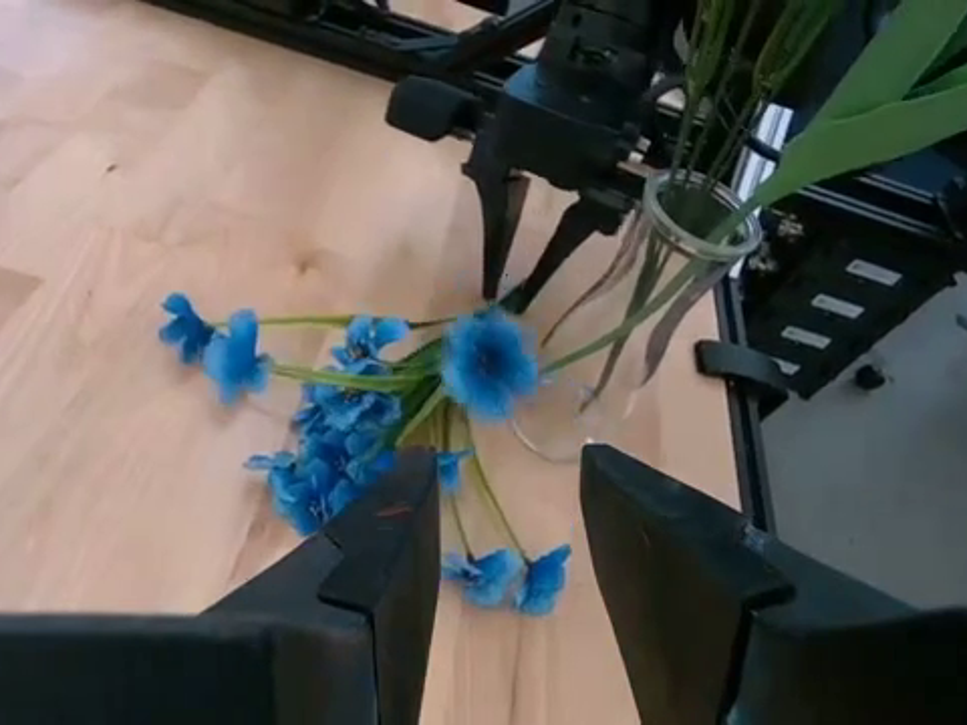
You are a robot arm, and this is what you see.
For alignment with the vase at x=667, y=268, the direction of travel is right.
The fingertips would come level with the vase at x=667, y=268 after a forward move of 150 mm.
